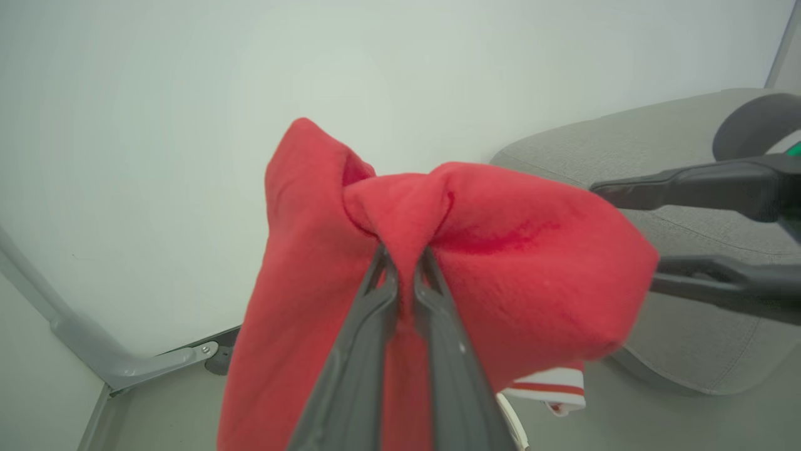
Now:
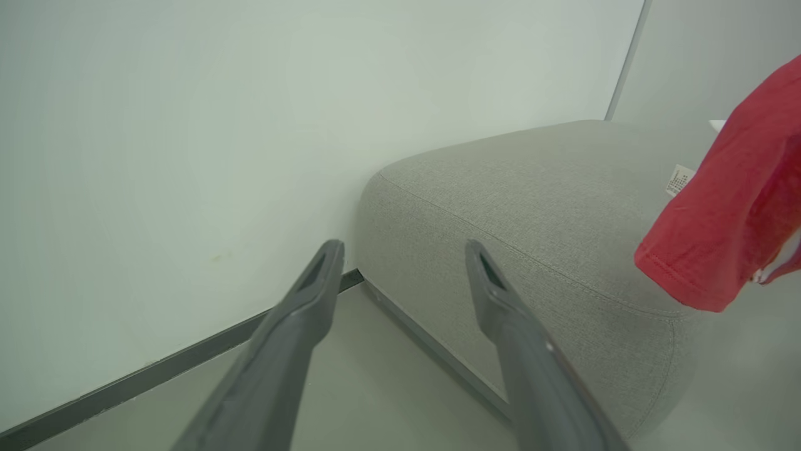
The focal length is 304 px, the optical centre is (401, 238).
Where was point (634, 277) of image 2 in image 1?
[739, 222]
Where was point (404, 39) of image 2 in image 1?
[525, 35]
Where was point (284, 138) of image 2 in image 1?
[428, 127]
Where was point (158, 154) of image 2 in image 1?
[351, 142]
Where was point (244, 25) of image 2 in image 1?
[406, 48]
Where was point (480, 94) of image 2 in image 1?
[601, 72]
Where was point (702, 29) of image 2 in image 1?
out of view
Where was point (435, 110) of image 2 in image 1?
[553, 92]
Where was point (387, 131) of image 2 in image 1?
[508, 115]
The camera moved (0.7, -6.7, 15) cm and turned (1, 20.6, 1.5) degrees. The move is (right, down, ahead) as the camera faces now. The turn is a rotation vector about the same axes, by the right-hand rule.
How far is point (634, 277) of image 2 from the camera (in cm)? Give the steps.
In image 1: (739, 222)
Lens distortion: too large to triangulate
Depth by eye ≈ 33.4 cm
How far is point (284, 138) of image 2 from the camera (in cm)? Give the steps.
In image 1: (428, 127)
Lens distortion: small
Corrected for the turn = (428, 127) rotated by (-1, -20.6, -1.5) degrees = (314, 130)
Disparity in x = 314 − 284 = 30 px
Pixels from centre = 314 − 401 = -87 px
Depth = (focal length × move right − pixels from centre × move ahead) / disparity = (304 × 0.7 − (-87) × 15) / 30 = (212.8 − (-1305)) / 30 = 1517.8 / 30 = 50.6 cm
